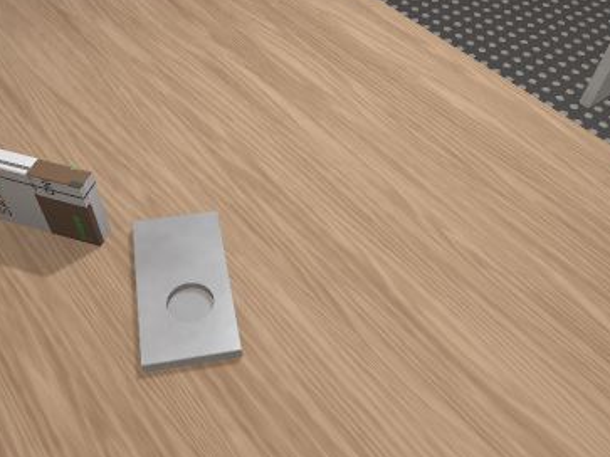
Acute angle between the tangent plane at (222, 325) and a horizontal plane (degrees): 0
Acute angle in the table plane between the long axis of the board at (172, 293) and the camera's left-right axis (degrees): 78
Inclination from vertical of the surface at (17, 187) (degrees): 0
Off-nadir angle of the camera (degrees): 41
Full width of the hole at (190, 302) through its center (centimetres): 3
